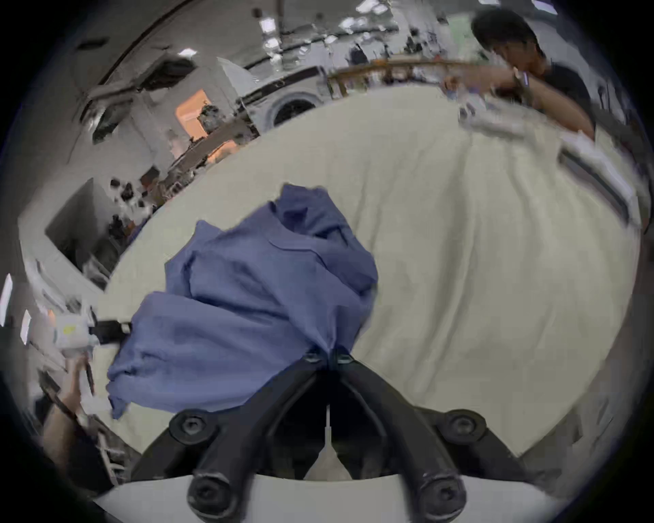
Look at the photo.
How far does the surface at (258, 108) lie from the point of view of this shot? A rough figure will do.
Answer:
About 1.02 m.
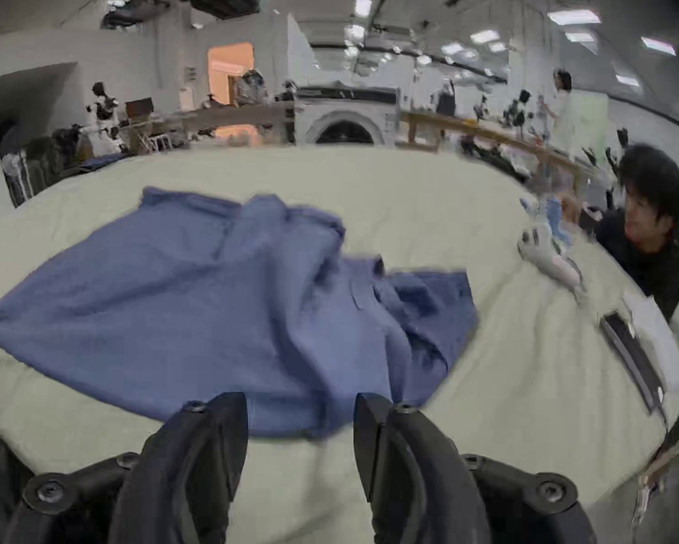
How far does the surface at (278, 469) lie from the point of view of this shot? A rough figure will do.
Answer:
About 0.15 m.
